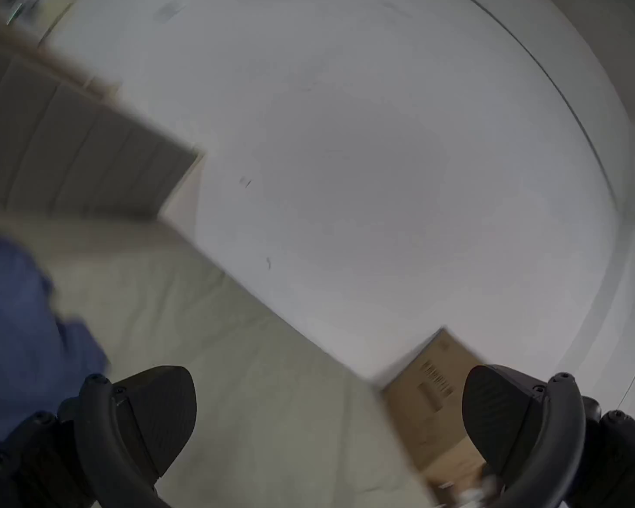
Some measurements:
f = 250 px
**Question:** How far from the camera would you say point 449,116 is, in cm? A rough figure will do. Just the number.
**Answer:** 110

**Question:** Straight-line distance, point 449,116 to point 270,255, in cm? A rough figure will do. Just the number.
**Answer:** 121

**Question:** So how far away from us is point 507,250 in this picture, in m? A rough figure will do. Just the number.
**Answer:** 1.19

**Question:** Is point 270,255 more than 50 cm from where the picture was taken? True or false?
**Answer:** true

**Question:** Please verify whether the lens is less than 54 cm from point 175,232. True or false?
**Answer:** false

